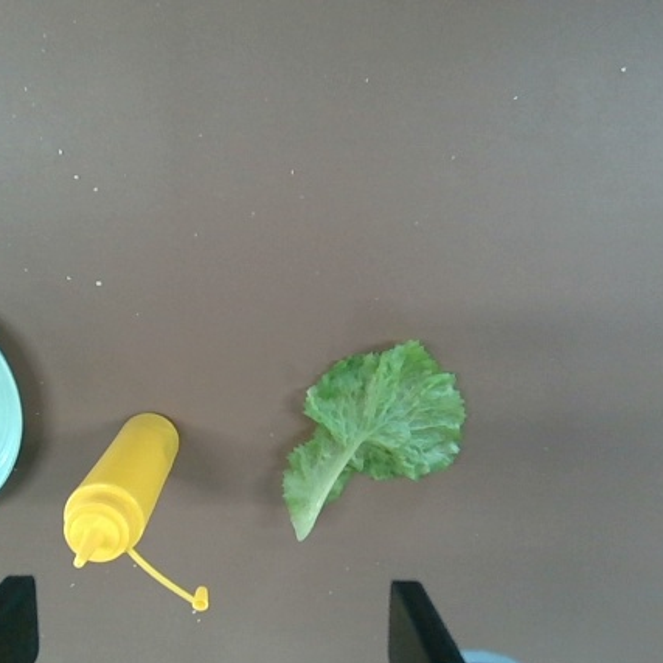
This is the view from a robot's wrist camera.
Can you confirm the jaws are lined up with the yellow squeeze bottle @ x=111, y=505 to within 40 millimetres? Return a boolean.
False
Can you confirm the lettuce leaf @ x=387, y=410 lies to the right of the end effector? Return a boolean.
True
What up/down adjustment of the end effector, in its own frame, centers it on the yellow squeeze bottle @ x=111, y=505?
Down 33 millimetres
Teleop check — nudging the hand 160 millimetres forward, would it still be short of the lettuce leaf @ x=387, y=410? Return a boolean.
True
